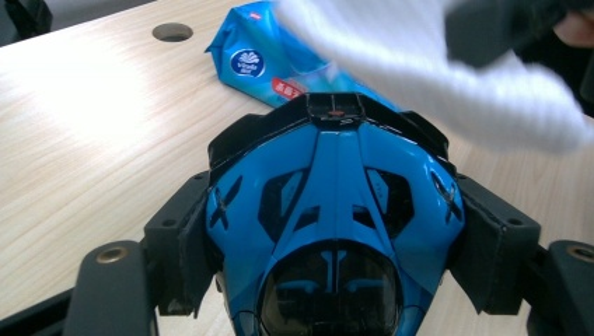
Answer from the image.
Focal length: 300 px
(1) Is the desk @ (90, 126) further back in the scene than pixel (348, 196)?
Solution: yes
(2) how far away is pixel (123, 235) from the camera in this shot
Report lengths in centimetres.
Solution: Approximately 21.3 cm.
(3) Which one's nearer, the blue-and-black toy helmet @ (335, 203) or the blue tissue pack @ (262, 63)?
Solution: Should be the blue-and-black toy helmet.
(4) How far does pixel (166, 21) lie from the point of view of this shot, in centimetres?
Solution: 40.1 cm or so.
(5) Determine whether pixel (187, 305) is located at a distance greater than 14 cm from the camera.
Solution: no
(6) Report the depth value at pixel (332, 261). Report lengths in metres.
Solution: Its depth is about 0.072 m.
